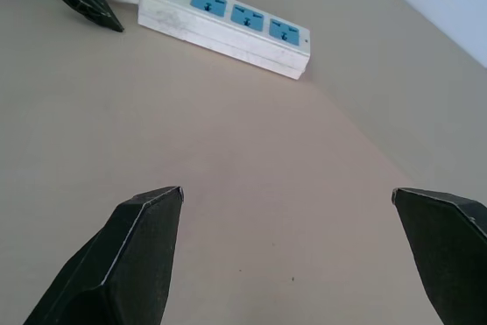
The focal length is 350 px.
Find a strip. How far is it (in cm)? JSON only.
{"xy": [225, 24], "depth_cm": 32.5}
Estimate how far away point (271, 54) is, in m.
0.346
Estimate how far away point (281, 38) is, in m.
0.346
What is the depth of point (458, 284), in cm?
7.3
